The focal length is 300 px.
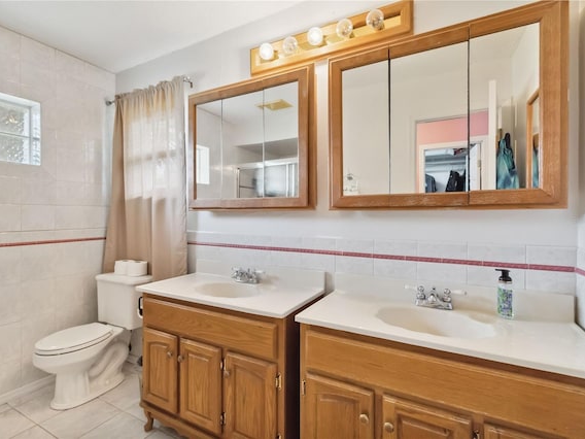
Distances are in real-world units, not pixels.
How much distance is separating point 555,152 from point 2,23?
10.4 feet

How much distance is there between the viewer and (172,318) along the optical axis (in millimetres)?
1596

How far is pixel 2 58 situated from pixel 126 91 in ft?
2.62

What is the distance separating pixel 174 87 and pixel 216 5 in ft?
2.14

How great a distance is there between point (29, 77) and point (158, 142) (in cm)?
98

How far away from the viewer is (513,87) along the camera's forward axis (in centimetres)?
129

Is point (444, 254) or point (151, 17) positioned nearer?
point (444, 254)

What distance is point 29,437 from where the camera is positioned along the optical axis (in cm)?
162

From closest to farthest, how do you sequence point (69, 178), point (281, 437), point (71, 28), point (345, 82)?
1. point (281, 437)
2. point (345, 82)
3. point (71, 28)
4. point (69, 178)

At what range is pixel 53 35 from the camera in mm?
2009

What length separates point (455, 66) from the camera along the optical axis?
1400mm

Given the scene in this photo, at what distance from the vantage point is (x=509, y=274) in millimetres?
1328

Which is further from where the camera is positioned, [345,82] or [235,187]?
[235,187]

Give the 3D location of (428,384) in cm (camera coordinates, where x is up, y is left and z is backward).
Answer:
(-56, -46, -103)

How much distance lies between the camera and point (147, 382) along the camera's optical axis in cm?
171

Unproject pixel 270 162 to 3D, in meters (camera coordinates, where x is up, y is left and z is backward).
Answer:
(0.36, 0.14, -1.83)

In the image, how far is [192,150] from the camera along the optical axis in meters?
2.10

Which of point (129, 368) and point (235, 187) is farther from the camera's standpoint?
point (129, 368)

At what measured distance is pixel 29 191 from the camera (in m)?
2.03

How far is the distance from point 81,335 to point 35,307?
44cm

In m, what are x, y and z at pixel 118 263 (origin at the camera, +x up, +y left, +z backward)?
(-0.35, 1.40, -2.31)

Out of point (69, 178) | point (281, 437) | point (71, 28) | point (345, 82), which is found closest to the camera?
point (281, 437)

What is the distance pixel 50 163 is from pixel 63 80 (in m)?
0.66
